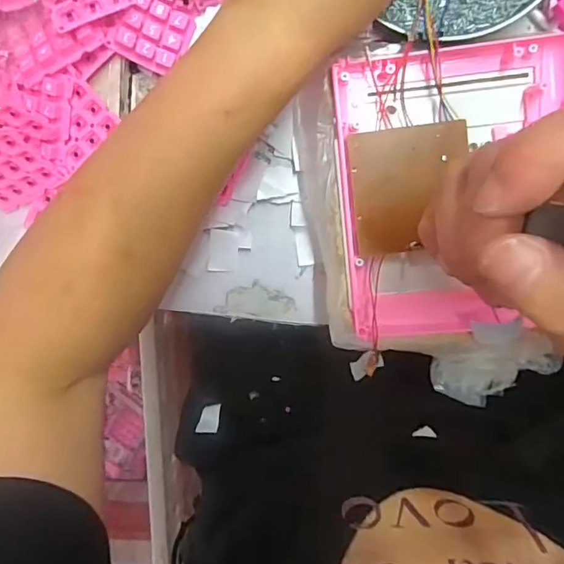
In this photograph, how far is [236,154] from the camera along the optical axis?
230 mm

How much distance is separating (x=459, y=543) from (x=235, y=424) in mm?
233

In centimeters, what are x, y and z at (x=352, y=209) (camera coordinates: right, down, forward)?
(4.1, -4.5, 28.6)

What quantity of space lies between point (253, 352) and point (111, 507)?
67.4 centimetres

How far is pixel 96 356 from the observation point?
24.1cm

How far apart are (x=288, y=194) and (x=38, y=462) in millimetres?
204

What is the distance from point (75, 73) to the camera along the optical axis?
280 millimetres

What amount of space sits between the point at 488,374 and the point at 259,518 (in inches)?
8.88

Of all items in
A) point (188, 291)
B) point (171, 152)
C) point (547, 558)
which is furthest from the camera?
point (188, 291)

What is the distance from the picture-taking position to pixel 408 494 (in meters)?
0.276

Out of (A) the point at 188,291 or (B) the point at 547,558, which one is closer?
(B) the point at 547,558

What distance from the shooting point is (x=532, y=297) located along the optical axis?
0.451 feet

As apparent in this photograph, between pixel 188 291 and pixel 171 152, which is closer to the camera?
pixel 171 152

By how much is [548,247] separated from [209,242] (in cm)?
22.9

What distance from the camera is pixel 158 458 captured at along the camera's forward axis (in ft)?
2.156

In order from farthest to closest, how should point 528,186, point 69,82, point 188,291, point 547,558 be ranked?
point 188,291, point 69,82, point 547,558, point 528,186

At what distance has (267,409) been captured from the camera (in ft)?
1.459

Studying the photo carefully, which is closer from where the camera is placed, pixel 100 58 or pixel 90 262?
pixel 90 262

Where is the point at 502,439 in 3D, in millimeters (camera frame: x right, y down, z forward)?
(164, 114, 403)

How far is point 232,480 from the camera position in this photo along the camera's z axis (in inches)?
17.14

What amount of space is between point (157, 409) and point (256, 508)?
26.0cm

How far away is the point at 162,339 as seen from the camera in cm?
68.1

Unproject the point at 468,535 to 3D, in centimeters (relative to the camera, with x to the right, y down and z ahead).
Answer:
(8.3, 11.3, 25.1)
